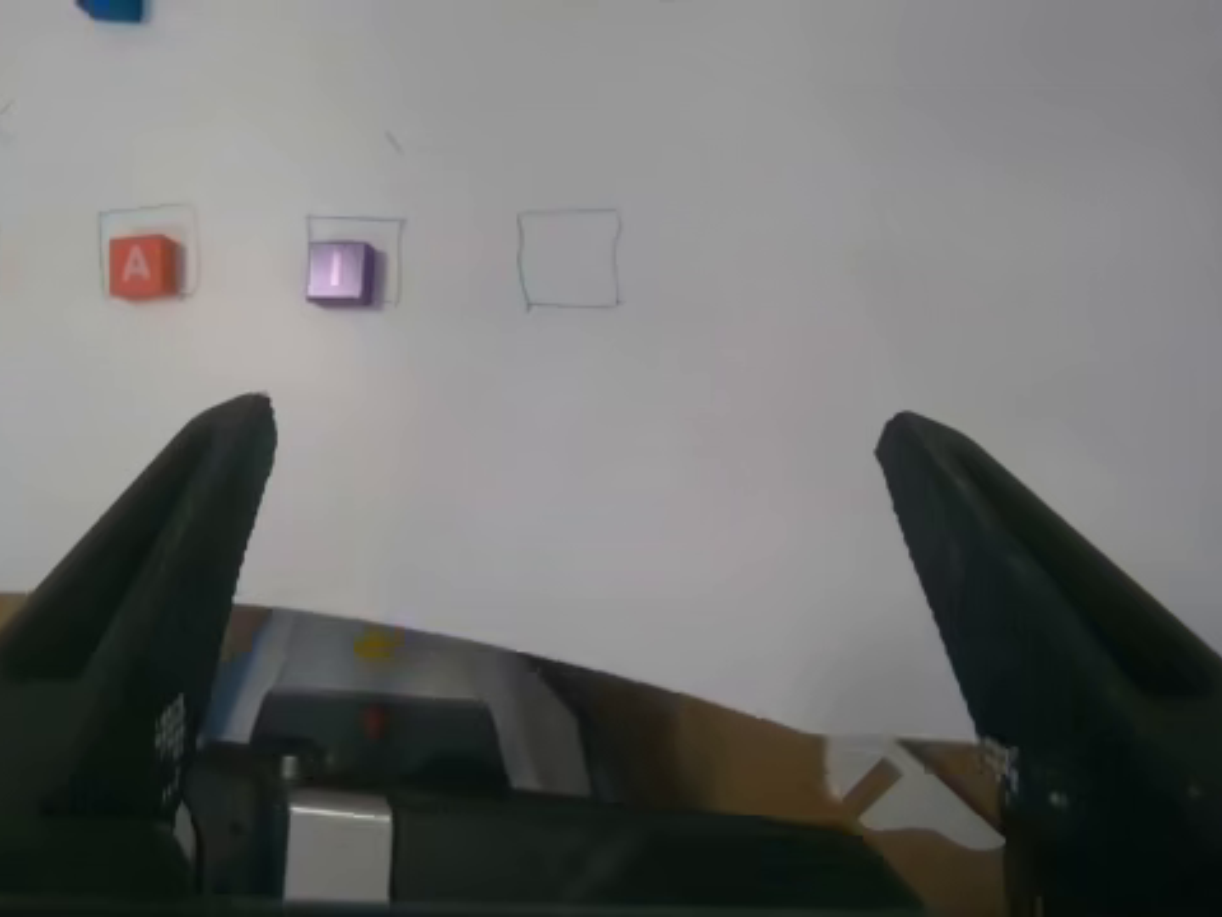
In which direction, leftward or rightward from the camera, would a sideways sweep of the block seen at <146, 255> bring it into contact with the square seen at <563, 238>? Rightward
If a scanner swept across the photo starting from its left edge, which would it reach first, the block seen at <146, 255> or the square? The block
